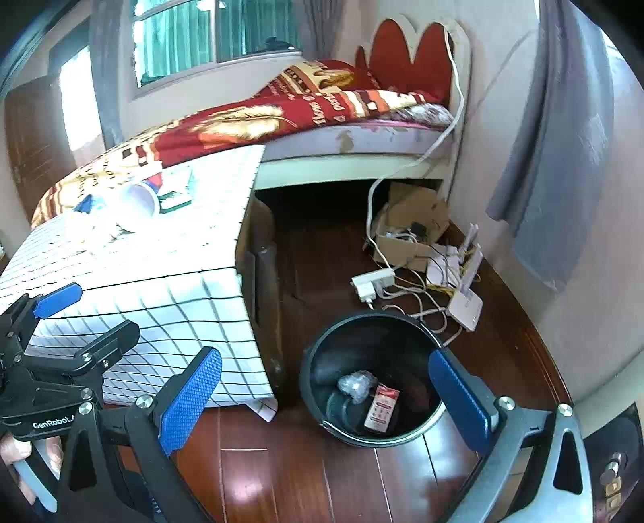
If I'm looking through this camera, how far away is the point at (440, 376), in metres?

0.094

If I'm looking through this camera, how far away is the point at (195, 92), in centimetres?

145.5

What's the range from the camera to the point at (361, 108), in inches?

25.5

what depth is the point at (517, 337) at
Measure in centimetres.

61.5

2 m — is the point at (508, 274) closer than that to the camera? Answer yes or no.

Yes.

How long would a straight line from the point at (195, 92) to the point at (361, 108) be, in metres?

1.803

